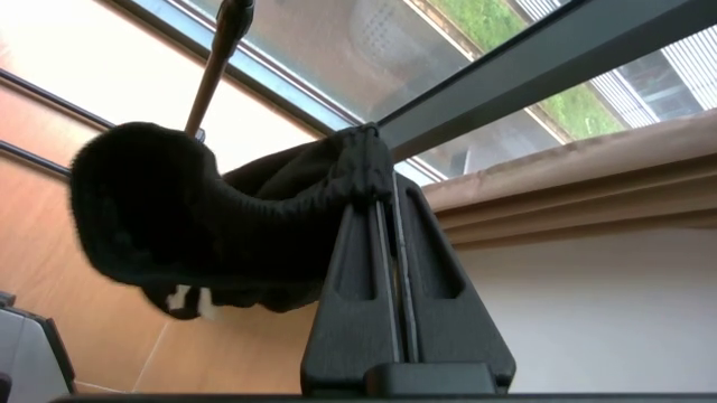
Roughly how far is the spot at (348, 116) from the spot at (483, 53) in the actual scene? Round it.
Roughly 59 cm.
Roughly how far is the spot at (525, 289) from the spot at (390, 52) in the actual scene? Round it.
Roughly 85 cm.
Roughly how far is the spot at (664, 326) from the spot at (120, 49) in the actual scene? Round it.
Roughly 157 cm.
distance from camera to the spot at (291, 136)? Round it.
130 cm or so.
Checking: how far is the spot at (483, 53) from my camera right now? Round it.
Close to 95 cm.
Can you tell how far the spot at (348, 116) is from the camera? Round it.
Roughly 140 cm.
